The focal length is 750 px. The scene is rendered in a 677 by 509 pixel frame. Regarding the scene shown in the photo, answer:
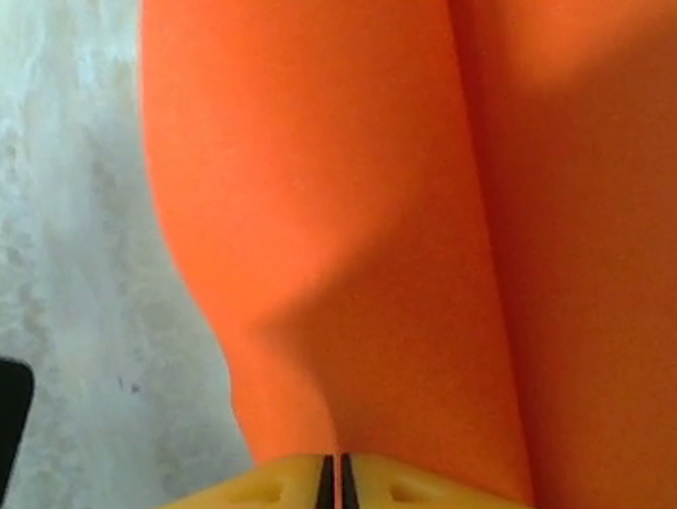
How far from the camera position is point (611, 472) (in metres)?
0.071

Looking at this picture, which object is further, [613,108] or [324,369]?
[324,369]

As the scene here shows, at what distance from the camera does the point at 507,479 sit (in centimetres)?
8.1

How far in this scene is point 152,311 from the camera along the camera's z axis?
0.537 ft

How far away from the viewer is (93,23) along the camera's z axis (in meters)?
0.167

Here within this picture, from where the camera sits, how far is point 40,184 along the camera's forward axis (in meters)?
0.223

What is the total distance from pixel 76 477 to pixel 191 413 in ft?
0.345

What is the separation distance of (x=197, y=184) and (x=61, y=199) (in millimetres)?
119

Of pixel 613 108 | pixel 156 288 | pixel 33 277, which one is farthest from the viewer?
pixel 33 277

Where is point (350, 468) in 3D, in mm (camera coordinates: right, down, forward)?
(1, 24, 87)

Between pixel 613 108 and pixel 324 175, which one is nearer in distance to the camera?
pixel 613 108

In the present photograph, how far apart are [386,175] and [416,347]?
2.0cm

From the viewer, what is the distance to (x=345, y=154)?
0.279ft

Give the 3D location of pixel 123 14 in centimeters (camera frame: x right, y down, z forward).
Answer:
(-4.5, -5.0, 15.1)

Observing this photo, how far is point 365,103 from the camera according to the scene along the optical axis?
8.3cm

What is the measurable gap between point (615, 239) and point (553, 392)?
0.018 metres

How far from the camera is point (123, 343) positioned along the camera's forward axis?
0.597ft

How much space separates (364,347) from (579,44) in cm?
4.2

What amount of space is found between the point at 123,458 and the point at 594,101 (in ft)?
0.544

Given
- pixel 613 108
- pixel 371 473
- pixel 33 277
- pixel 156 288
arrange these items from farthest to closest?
1. pixel 33 277
2. pixel 156 288
3. pixel 371 473
4. pixel 613 108

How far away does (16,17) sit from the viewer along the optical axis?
0.715 ft

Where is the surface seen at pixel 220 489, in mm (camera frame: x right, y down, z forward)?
(-13, 25, 81)

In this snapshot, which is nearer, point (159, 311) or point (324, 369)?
point (324, 369)
